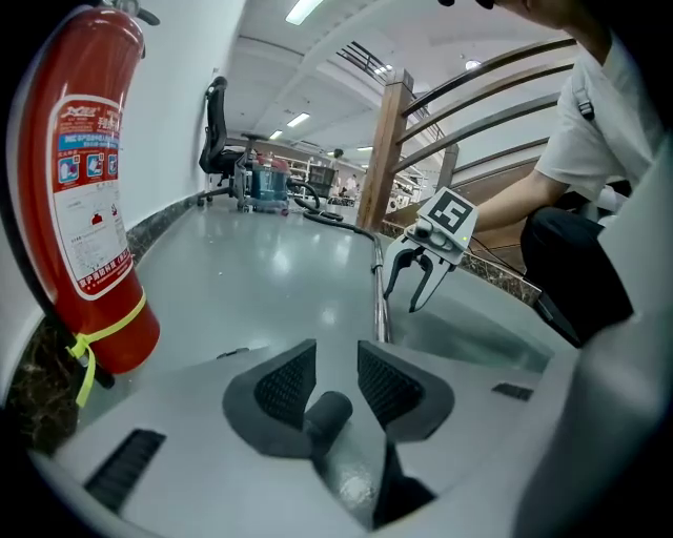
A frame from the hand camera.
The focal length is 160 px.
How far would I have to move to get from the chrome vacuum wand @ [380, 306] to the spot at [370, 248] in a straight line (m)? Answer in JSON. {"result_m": 0.498}
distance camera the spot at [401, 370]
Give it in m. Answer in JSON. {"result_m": 0.069}
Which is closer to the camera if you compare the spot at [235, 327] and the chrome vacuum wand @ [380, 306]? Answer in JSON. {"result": "spot at [235, 327]"}
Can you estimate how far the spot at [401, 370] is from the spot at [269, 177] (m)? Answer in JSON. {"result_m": 1.352}
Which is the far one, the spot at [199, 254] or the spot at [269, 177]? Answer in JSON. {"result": "spot at [269, 177]"}
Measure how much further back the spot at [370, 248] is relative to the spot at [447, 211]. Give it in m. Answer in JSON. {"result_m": 0.587}
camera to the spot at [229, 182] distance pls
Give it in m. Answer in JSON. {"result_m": 1.270}
